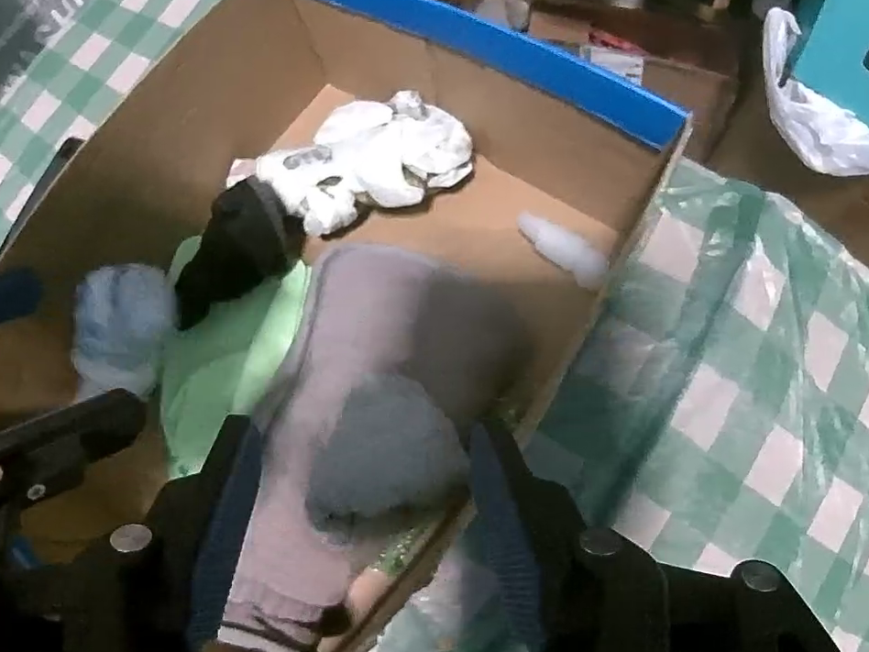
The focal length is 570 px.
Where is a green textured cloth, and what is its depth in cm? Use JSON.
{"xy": [220, 366], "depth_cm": 29.3}
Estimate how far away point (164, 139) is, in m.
0.276
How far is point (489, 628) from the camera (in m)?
0.221
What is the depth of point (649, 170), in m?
0.215
